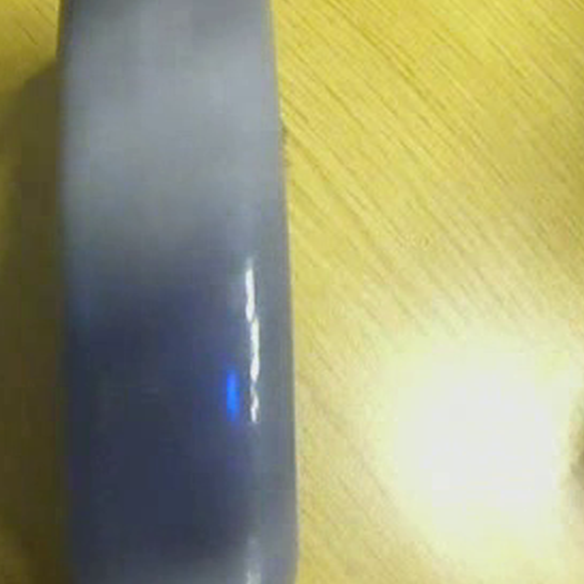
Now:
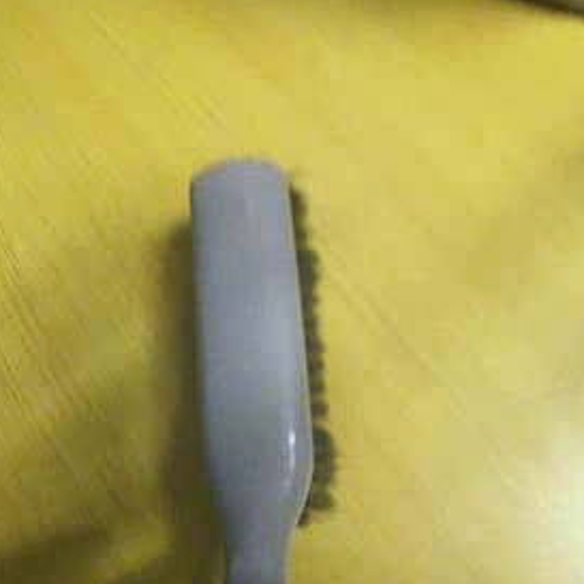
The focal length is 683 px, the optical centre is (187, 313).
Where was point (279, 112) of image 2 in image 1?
out of view
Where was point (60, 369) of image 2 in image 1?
out of view
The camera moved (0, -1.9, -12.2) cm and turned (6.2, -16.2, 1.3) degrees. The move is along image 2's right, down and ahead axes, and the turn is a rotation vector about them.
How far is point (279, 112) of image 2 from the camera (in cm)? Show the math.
In image 1: out of view, so can't triangulate
Estimated depth: about 30.5 cm
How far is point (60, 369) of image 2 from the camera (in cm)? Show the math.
In image 1: out of view, so can't triangulate
Estimated depth: about 29.4 cm
